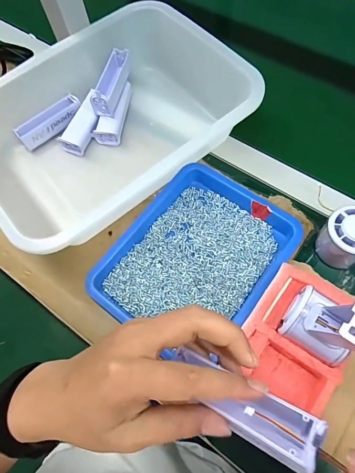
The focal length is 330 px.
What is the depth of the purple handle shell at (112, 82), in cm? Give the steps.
Edge pixels: (125, 49), (98, 116)
Physical size ≈ 10.4 cm
Apparent size = sqrt((125 - 98)^2 + (116 - 49)^2) = 72 px
Depth = focal length * physical size / apparent size = 330 * 10.4 / 72 = 47.7 cm
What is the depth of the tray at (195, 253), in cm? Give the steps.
Edge pixels: (225, 175), (120, 322)
Physical size ≈ 21.7 cm
Apparent size = sqrt((225 - 120)^2 + (322 - 175)^2) = 181 px
Depth = focal length * physical size / apparent size = 330 * 21.7 / 181 = 39.6 cm
